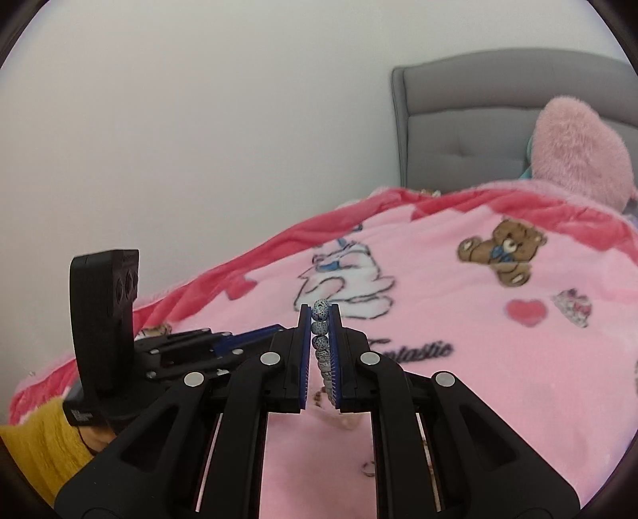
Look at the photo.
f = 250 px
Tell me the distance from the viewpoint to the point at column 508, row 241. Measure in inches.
The camera is 16.9 in from the point at column 508, row 241.
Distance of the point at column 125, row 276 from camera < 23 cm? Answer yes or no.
yes
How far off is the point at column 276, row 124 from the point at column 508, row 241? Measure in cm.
Somewhere around 77.2 cm.
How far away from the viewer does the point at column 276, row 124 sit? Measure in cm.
Its depth is about 75.0 cm.
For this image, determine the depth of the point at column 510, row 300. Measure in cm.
That's 31.9 cm.
